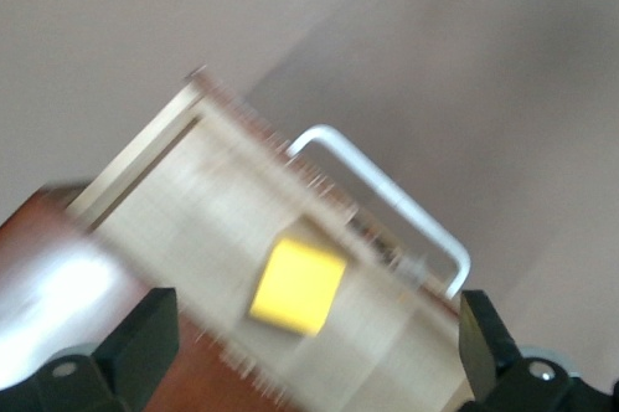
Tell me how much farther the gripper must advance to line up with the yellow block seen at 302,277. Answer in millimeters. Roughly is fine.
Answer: 156
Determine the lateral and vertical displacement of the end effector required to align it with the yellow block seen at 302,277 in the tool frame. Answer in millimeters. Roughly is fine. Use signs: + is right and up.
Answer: -21, -48
